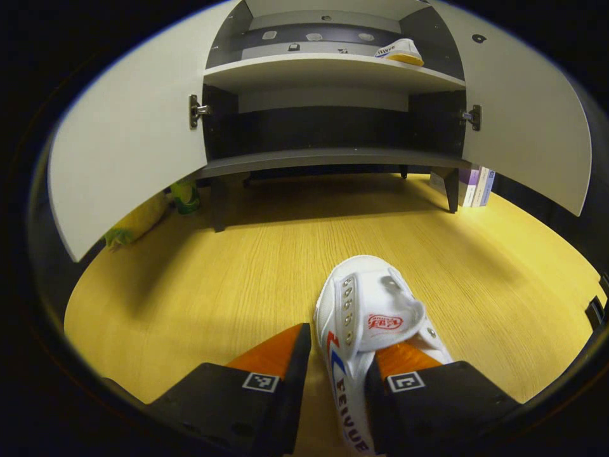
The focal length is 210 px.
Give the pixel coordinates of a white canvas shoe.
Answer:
(371, 304)

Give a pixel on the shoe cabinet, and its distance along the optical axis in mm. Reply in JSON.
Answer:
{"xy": [333, 156], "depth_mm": 271}

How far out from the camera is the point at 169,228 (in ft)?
1.288

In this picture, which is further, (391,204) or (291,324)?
(391,204)

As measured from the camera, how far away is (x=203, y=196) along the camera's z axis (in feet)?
1.740

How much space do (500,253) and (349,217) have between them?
0.967 ft

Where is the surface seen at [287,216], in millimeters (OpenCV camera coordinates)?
(-33, -27, 393)

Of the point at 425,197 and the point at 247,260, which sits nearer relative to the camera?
the point at 247,260

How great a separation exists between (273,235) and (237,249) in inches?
2.62

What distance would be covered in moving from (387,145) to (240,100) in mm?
387

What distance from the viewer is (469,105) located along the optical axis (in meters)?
0.205

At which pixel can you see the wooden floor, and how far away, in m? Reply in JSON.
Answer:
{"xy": [232, 266], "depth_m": 0.277}

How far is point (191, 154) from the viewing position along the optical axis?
0.241m

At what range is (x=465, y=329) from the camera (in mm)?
137

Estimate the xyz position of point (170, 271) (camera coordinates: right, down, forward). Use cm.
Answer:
(-22.0, 7.6, 26.9)

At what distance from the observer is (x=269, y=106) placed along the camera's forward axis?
42.1cm

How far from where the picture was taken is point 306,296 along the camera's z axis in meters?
0.222

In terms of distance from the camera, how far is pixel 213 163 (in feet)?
0.983

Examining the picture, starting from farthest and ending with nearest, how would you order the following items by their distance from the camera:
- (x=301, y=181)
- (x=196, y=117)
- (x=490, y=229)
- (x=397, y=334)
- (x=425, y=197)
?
(x=301, y=181) → (x=425, y=197) → (x=490, y=229) → (x=196, y=117) → (x=397, y=334)

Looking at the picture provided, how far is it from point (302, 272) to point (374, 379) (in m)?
0.191
